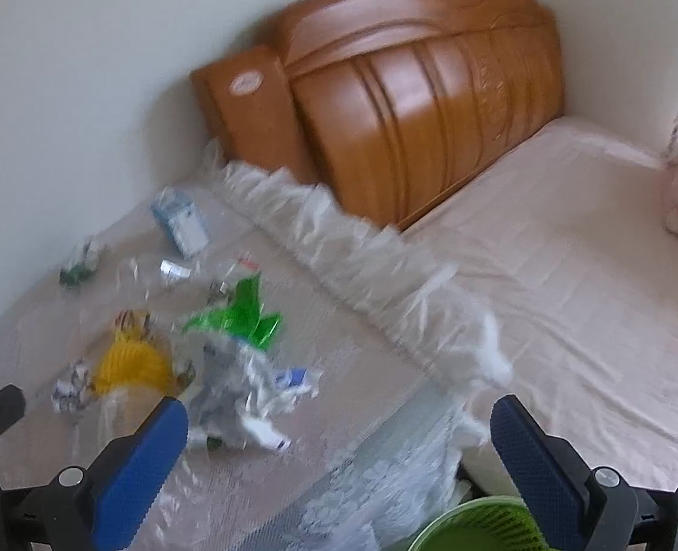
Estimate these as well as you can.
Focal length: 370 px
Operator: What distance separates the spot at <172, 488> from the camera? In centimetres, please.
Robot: 25 cm
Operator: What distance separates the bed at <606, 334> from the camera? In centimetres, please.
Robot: 61 cm
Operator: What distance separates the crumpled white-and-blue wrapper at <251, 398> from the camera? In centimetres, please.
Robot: 23 cm
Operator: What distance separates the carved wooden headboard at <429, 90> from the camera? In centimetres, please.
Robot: 76 cm
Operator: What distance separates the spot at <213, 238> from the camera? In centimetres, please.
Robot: 48 cm
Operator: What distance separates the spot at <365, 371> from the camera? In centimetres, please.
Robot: 31 cm
